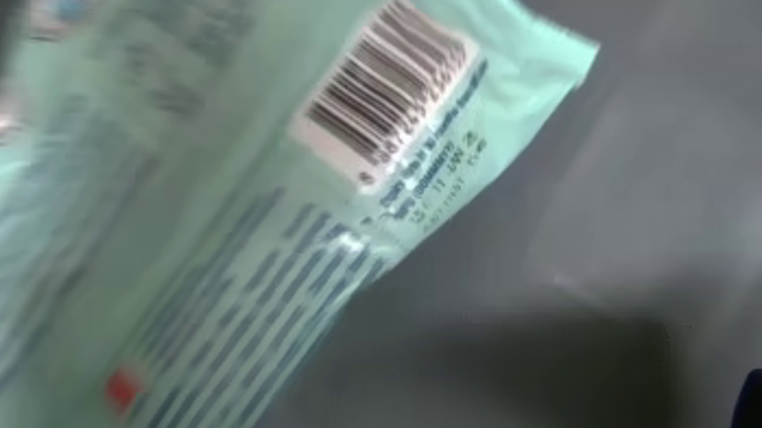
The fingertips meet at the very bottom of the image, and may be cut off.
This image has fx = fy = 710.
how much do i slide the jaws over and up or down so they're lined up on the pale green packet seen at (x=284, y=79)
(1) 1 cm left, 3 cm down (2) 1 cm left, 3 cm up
(2) 1 cm left, 3 cm up
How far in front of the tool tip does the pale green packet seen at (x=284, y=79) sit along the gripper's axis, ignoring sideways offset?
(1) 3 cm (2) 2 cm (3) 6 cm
(1) 3 cm
